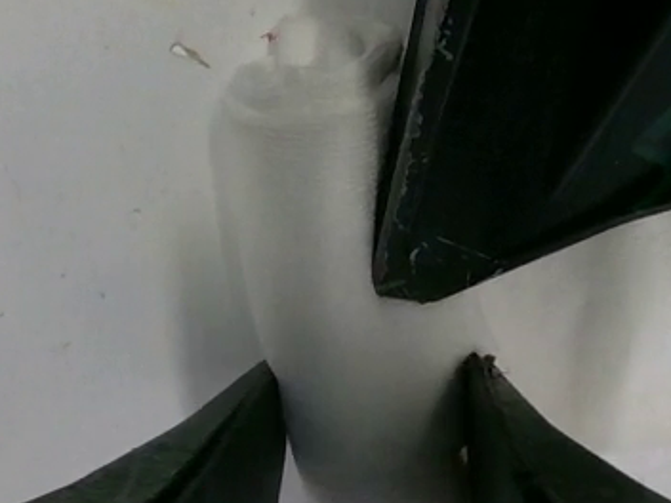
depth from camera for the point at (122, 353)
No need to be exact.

6 inches.

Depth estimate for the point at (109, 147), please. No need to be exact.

5 inches.

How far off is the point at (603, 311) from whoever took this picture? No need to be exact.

6 inches.

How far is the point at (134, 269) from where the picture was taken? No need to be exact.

6 inches.

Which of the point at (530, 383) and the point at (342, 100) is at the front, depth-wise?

The point at (342, 100).

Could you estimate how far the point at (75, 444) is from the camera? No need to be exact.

6 inches.

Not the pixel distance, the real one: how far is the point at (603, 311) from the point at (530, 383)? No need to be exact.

1 inch.

